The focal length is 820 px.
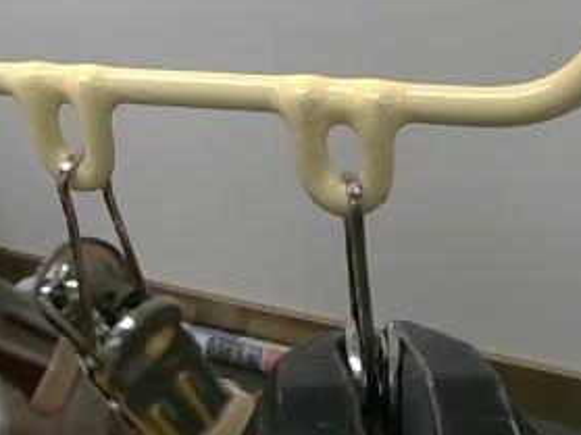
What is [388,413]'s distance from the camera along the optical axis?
0.306 ft

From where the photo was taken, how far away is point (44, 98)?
0.139 metres

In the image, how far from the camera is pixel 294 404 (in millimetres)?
79

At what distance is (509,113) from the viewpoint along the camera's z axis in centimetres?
11.4

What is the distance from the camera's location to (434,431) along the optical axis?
7.4 centimetres

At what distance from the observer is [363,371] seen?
0.096 meters

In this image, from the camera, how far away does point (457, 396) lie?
0.257ft

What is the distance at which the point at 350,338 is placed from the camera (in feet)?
0.332

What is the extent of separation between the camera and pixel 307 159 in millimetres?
120
